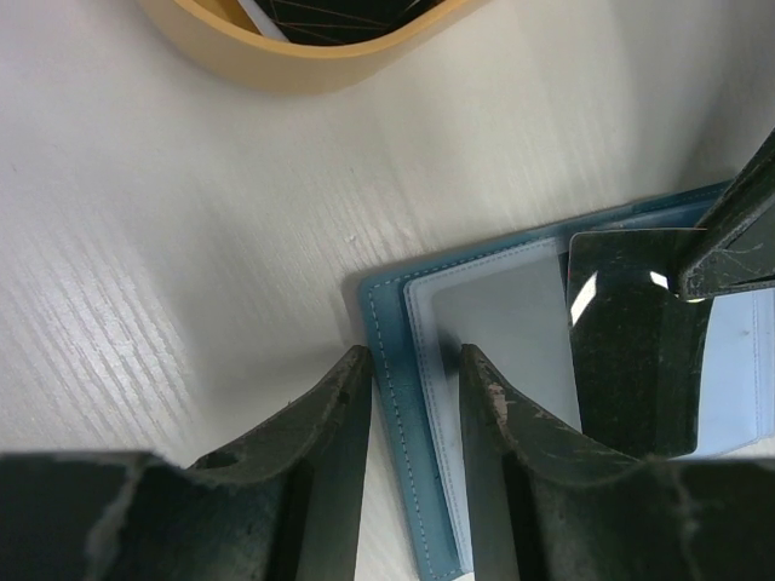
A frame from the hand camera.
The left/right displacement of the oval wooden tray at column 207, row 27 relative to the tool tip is 3.6 cm left.
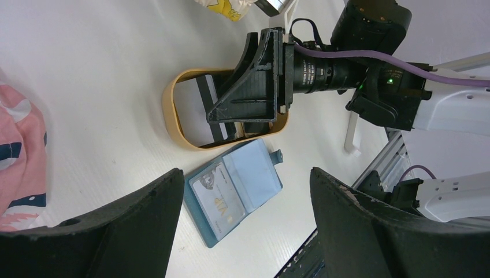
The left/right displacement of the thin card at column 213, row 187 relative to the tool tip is 4.6 cm left.
